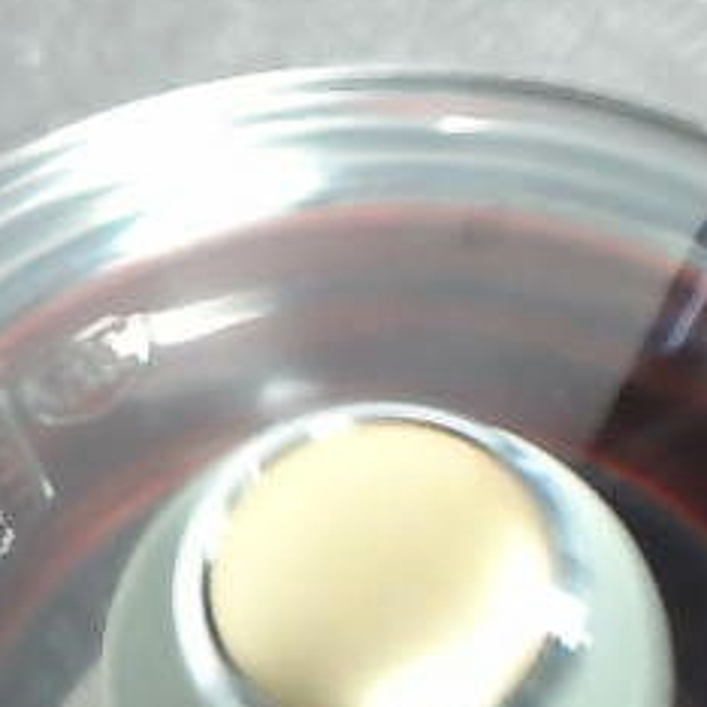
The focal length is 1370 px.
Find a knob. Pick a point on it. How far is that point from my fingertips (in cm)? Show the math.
Where the fingertips would meet: pixel (447, 692), depth ≈ 13.3 cm
Knob: pixel (388, 663), depth ≈ 14.9 cm
Forward = object depth - fingertip depth = 14.9 - 13.3 = 1.6 cm
Right of the fingertips ≈ -0.6 cm
Down from the fingertips ≈ 0.0 cm
Distance = √(forward² + right² + down²) = √(1.6² + (-0.6)² + 0.0²) = 1.7 cm
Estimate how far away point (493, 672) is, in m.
0.15
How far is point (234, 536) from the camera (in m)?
0.16
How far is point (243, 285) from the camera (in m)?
0.26
